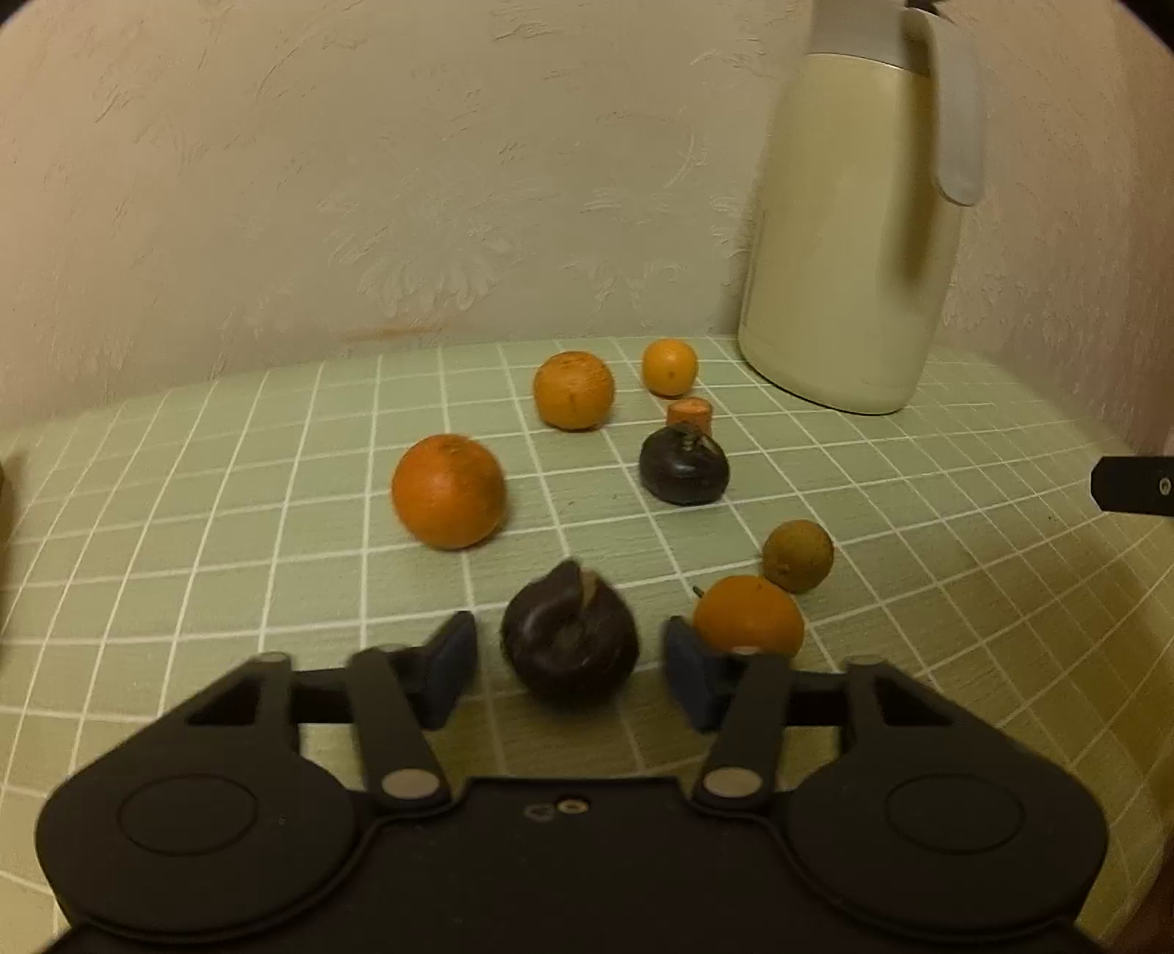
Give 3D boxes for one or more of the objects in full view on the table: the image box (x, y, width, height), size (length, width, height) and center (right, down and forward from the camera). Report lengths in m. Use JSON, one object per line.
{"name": "small brown fruit", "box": [501, 559, 138, 146], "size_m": [0.032, 0.029, 0.033], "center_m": [-0.005, 0.048, 0.143]}

